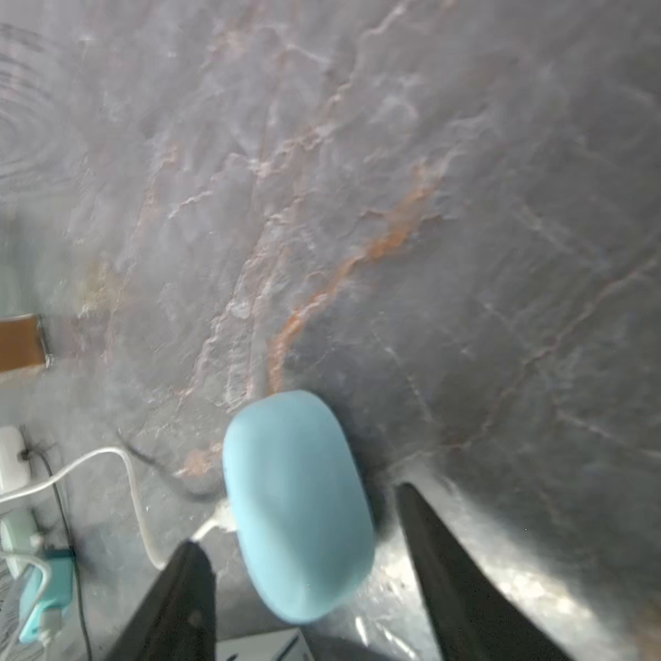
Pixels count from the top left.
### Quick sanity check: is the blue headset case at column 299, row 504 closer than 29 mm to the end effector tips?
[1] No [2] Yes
2

